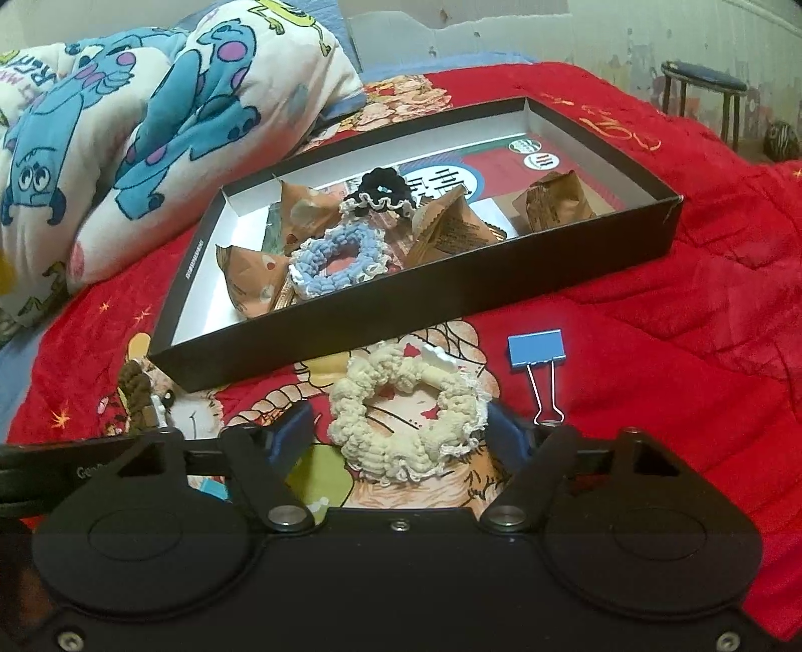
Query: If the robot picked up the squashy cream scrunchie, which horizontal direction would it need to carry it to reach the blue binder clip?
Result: right
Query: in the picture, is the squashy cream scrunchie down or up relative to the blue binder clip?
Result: down
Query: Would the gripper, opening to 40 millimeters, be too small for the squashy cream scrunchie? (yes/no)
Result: Yes
